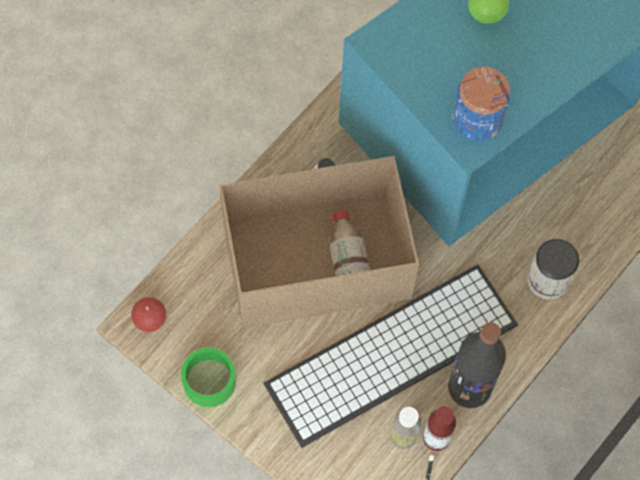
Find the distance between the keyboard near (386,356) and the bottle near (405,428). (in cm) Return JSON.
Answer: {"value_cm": 18}
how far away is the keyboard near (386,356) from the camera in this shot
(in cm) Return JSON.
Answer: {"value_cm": 267}
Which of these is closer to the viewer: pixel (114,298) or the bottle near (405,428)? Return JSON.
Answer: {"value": "bottle near (405,428)"}
